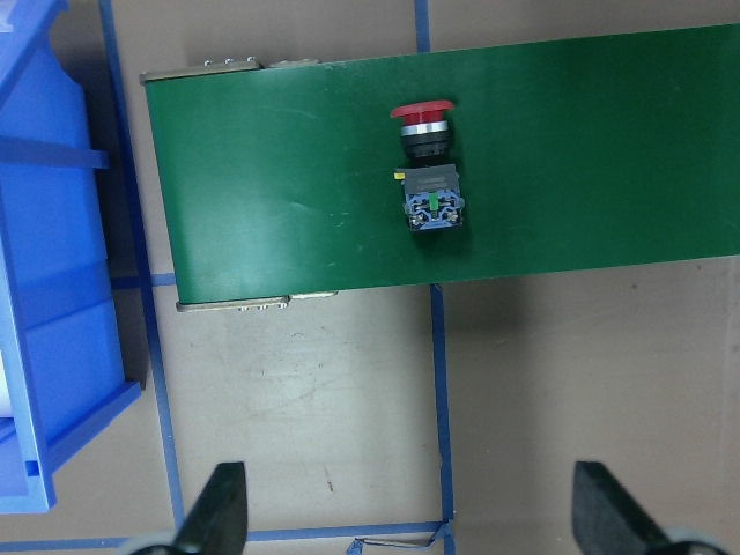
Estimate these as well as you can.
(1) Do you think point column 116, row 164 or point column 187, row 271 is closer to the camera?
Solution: point column 187, row 271
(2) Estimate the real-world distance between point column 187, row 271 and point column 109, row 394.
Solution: around 13.7 centimeters
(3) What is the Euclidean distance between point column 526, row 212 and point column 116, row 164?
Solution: around 31.9 centimeters
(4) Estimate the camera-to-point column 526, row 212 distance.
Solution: around 35.9 centimeters
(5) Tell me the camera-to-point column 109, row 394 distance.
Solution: around 42.5 centimeters
